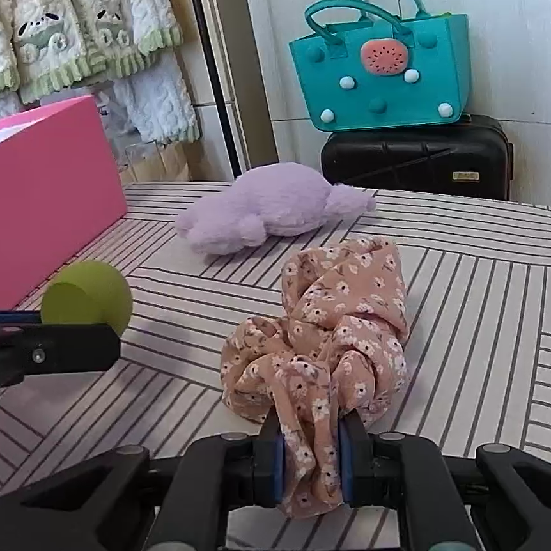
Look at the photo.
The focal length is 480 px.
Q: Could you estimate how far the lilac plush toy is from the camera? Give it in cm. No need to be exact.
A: 29 centimeters
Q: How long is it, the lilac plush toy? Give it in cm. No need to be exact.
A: 10 centimeters
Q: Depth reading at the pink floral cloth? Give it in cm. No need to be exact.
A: 15 centimeters
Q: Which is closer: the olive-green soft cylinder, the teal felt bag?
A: The olive-green soft cylinder
